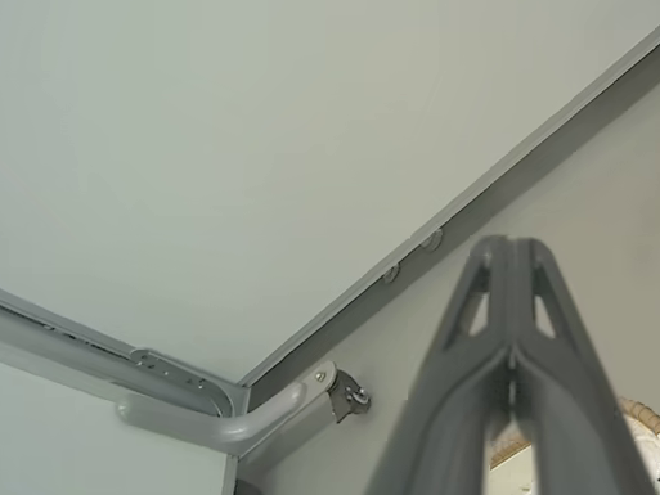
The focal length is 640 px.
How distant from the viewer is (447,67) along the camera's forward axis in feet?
2.324

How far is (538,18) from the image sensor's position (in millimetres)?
661

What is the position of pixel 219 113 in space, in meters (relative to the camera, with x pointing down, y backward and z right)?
(-0.154, -0.763, -0.122)

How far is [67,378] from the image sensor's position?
89.1cm

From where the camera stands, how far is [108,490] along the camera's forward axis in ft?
2.743

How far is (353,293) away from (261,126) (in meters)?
0.295

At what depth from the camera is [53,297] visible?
956 mm

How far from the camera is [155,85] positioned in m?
0.743

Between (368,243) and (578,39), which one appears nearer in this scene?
(578,39)

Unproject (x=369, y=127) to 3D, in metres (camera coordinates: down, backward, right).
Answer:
(-0.144, -0.764, 0.048)

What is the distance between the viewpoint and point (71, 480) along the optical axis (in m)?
0.820

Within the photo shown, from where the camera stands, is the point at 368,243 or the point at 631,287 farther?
the point at 368,243

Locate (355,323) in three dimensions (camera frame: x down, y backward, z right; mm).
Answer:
(120, -1030, 44)

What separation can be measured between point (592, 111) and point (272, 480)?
2.347 feet

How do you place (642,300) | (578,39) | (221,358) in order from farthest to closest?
(221,358), (578,39), (642,300)

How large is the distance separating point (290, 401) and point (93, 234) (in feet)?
1.086

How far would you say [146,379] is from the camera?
1007 millimetres

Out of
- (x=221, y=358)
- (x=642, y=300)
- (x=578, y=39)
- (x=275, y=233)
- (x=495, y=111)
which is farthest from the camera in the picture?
(x=221, y=358)

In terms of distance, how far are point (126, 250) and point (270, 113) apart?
0.921ft

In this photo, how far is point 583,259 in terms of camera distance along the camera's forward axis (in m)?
0.690

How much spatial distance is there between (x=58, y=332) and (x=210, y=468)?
10.97 inches

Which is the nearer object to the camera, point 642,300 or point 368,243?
point 642,300

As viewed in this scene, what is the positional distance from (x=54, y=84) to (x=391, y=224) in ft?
1.356
